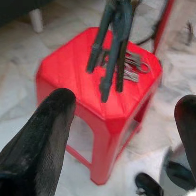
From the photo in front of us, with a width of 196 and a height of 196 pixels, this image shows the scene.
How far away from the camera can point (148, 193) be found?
0.662 metres

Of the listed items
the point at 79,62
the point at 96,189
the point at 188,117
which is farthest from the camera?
the point at 96,189

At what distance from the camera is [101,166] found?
0.586m

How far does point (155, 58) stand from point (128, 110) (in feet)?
0.644

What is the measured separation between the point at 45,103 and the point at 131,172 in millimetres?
755

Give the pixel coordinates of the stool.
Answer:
(99,105)

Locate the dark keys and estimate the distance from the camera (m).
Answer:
(119, 32), 0.129 m

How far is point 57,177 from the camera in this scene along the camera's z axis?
0.079 meters

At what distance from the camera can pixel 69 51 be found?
0.500m

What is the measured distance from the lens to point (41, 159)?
60mm

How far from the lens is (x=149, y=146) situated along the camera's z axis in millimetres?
827

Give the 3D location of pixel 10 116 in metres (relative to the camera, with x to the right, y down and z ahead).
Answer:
(-0.380, 0.081, 0.859)

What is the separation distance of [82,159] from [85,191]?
0.461ft

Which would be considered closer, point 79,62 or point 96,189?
point 79,62

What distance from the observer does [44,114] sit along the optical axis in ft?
0.250

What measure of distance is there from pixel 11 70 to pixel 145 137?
0.726 m

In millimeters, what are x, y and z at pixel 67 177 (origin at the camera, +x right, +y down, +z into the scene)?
(-114, 302, 735)

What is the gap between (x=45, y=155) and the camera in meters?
0.063
